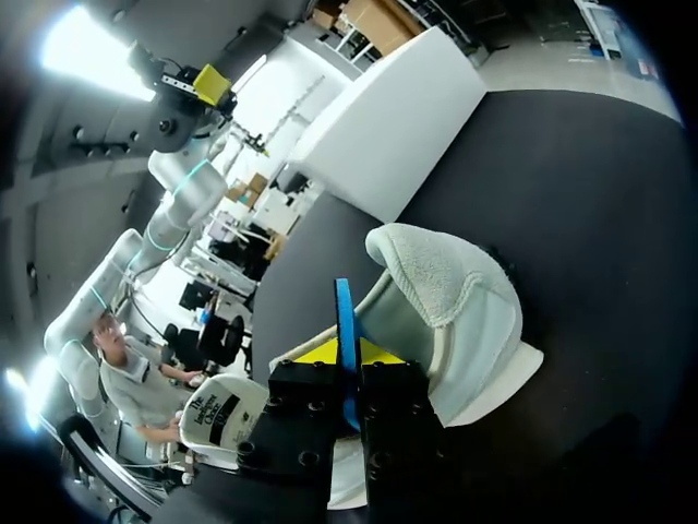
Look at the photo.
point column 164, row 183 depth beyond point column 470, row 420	21 centimetres
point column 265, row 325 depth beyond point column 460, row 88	23 centimetres
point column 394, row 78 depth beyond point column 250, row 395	12 centimetres
